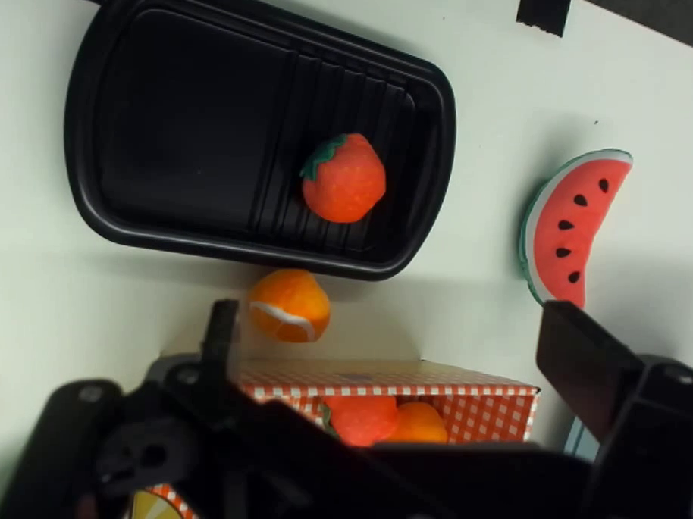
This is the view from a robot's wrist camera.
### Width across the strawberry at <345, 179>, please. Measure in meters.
around 0.055 meters

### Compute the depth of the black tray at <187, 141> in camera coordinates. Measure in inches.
around 13.6 inches

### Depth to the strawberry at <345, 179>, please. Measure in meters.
around 0.343 meters

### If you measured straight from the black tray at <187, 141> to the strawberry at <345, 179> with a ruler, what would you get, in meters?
around 0.100 meters

